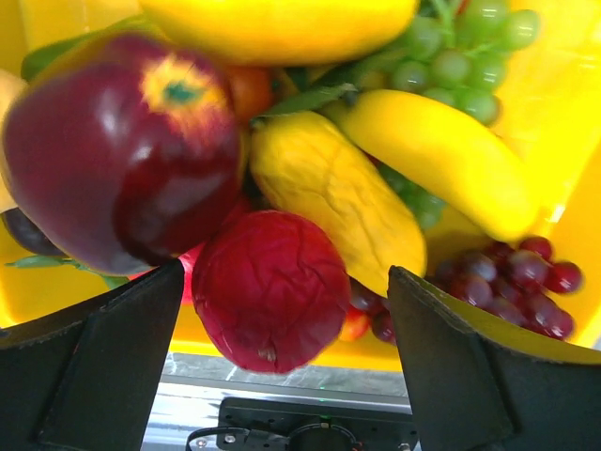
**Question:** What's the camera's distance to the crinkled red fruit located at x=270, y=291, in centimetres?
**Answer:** 13.1 cm

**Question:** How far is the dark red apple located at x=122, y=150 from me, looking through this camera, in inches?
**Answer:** 4.0 in

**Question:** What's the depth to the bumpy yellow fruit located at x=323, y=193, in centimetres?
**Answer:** 16.5 cm

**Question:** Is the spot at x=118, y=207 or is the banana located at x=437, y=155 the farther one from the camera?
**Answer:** the banana located at x=437, y=155

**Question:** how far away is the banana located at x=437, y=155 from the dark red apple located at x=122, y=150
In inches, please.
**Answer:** 5.0 in

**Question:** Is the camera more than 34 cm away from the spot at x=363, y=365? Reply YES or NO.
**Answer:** NO

